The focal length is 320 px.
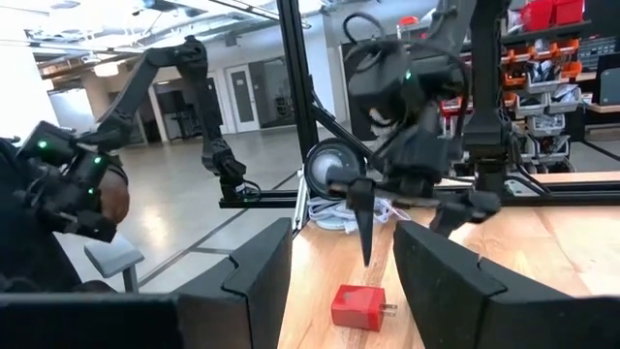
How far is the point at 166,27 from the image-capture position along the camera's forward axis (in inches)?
198.21

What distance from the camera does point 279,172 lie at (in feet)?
11.673

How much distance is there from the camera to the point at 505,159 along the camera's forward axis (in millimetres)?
573

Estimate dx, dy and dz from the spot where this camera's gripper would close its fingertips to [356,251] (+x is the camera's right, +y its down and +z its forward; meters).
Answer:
(0.065, 0.110, 0.416)

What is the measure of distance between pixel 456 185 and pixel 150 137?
232.98 inches

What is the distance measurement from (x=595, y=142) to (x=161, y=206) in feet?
16.416

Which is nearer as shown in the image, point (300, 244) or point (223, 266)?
point (223, 266)

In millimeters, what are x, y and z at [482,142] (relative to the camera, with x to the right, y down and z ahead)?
(310, -59, 559)

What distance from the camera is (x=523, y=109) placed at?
1.885m

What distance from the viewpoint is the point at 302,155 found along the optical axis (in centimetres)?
69.9

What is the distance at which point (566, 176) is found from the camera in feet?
2.150

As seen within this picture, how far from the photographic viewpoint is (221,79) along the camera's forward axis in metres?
5.428

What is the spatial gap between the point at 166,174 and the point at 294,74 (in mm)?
5209

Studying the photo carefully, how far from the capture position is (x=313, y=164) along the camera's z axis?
56.8cm

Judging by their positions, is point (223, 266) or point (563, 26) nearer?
point (223, 266)

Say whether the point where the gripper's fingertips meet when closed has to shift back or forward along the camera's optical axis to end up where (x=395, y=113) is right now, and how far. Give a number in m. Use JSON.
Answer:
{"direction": "forward", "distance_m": 0.217}

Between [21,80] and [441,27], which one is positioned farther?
[21,80]

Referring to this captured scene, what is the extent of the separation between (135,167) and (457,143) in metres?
5.865

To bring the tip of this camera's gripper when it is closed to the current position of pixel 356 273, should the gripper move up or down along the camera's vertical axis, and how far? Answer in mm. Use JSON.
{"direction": "down", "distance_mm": 128}

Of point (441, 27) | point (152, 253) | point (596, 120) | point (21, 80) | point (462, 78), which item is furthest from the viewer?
point (21, 80)

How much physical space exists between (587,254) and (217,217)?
3.138 meters

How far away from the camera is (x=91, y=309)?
0.035 meters

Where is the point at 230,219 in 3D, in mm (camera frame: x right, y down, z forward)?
(-806, 444, 3114)

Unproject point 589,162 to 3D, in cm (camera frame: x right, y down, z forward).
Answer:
(249.7, -11.3, 276.3)

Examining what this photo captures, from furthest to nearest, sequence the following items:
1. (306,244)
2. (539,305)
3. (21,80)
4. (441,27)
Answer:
(21,80) → (306,244) → (441,27) → (539,305)

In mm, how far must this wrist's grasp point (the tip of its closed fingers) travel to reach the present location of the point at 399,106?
244

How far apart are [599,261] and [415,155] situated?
323 millimetres
